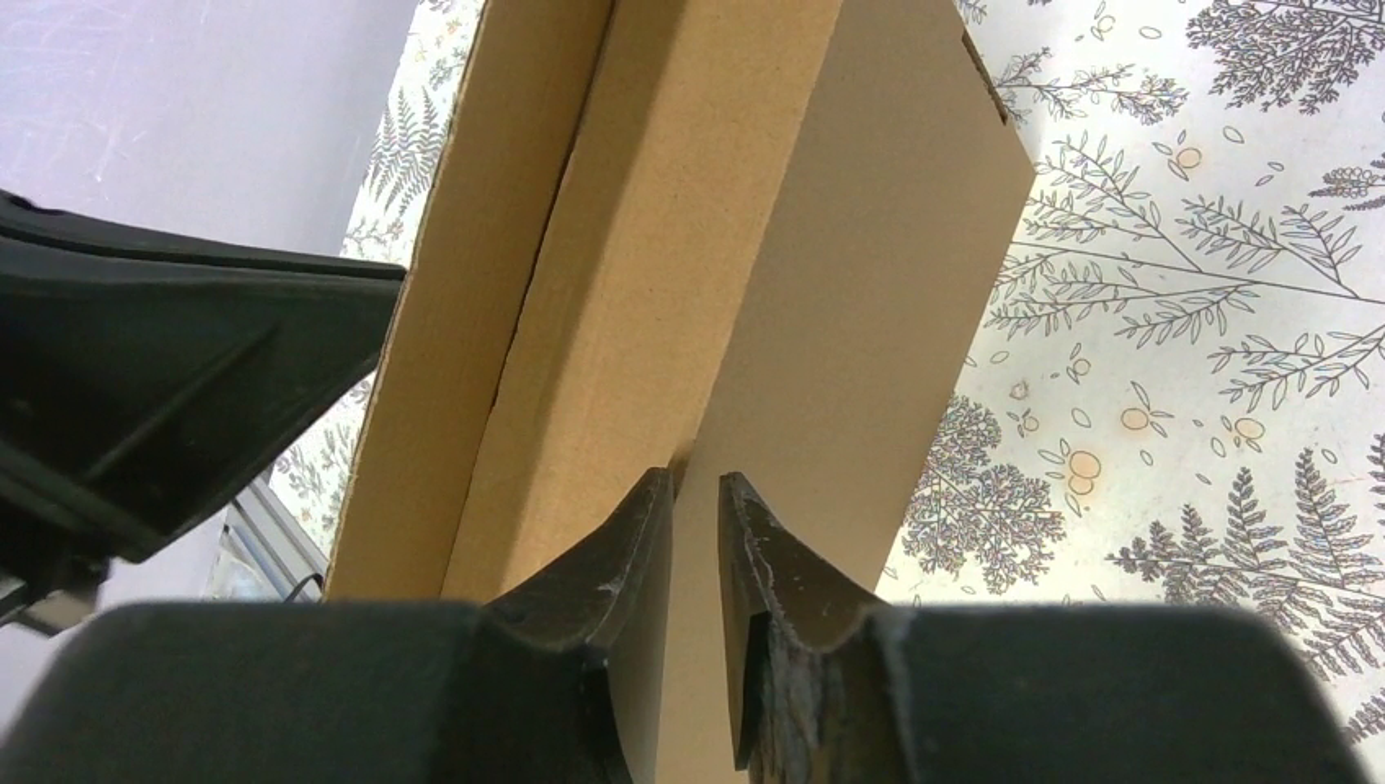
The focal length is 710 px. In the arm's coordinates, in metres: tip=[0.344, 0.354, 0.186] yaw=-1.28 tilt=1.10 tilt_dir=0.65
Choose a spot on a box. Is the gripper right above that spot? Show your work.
Box: at (709, 319)
Going straight down, the gripper lands at: (816, 484)
Offset right in the image ≈ 0.007 m (measured parallel to the ground, though from here the point appears left of the landing spot)
Offset up in the image ≈ 0.034 m
Image right, in the arm's axes = (cos(yaw), sin(yaw)) = (cos(-1.28), sin(-1.28)) = (0.287, -0.958)
Image up, in the arm's axes = (-sin(yaw), cos(yaw)) = (0.958, 0.287)
Move = offset right × image right + offset up × image up = 0.007 × (0.287, -0.958) + 0.034 × (0.958, 0.287) = (0.035, 0.003) m
Goal = tip + move = (0.344, 0.354) + (0.035, 0.003) = (0.379, 0.357) m
Length of the move = √(0.035² + 0.003²) = 0.035 m
Lined up (within 0.02 m)? 0.035 ≥ 0.02, so no
